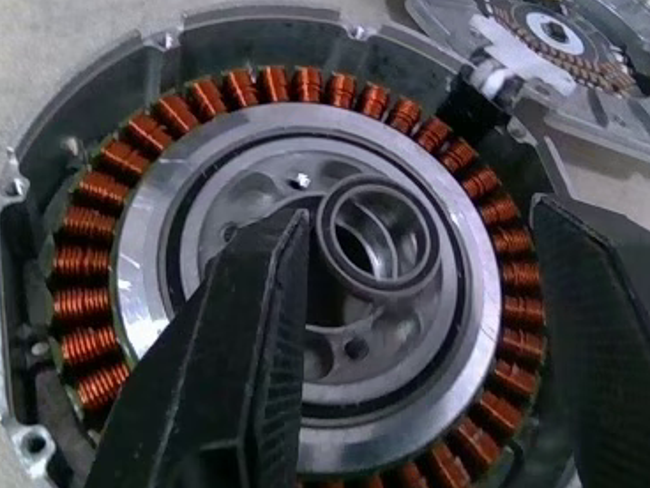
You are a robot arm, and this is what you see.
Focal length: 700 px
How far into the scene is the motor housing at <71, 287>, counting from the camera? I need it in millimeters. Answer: 100 mm
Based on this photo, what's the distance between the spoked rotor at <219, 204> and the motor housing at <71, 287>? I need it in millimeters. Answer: 25 mm
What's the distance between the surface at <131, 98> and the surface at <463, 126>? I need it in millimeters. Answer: 61 mm
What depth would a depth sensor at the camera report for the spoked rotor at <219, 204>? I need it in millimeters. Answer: 110 mm
